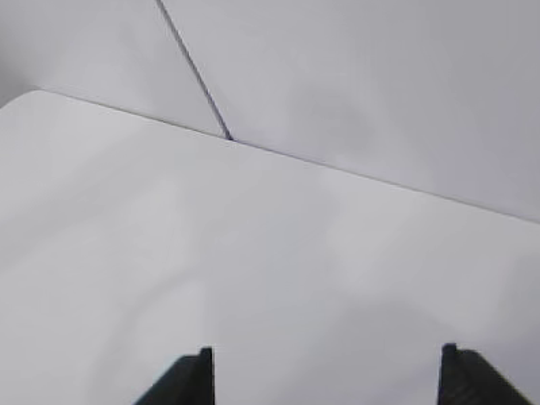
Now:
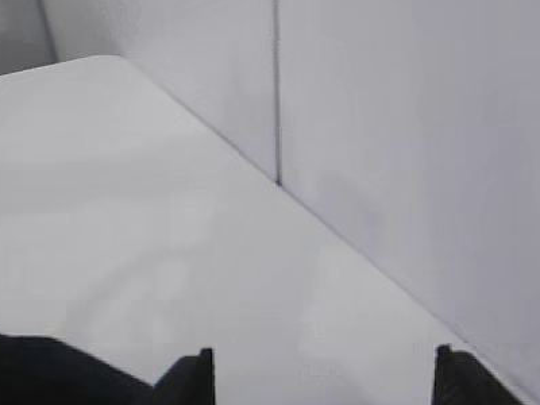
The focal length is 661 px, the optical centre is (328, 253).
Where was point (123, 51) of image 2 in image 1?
[36, 83]
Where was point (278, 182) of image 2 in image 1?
[230, 138]
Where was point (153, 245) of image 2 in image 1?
[127, 255]
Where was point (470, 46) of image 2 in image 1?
out of view
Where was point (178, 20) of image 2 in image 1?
[60, 20]
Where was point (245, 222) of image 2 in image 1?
[211, 192]
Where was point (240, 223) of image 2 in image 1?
[207, 195]
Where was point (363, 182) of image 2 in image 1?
[305, 92]
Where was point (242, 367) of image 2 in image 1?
[259, 337]
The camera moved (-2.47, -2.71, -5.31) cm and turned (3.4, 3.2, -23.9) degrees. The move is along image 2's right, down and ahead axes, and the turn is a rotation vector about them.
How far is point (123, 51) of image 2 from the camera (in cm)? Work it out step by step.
Match in image 1: (36, 83)
Lens distortion: small
With the camera's turn undone = (36, 83) rotated by (-3.4, -3.2, 23.9) degrees = (85, 9)
Shift in y = 9 - 51 = -42 px
Pixels from centre = 9 - 253 = -244 px
Depth = (focal length * move down - pixels from centre * move ahead) / shift = (661 * (-2.71) - (-244) * (-5.31)) / (-42) = (-1791.31 - 1295.64) / (-42) = -3086.95 / (-42) = 73.5 cm
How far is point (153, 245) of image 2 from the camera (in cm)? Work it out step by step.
Match in image 1: (127, 255)
Lens distortion: small
With the camera's turn undone = (127, 255) rotated by (-3.4, -3.2, 23.9) degrees = (96, 203)
Shift in x = 96 - 153 = -57 px
Pixels from centre = 96 - 328 = -232 px
Depth = (focal length * move right - pixels from centre * move ahead) / shift = (661 * (-2.47) - (-232) * (-5.31)) / (-57) = (-1632.67 - 1231.92) / (-57) = -2864.59 / (-57) = 50.3 cm
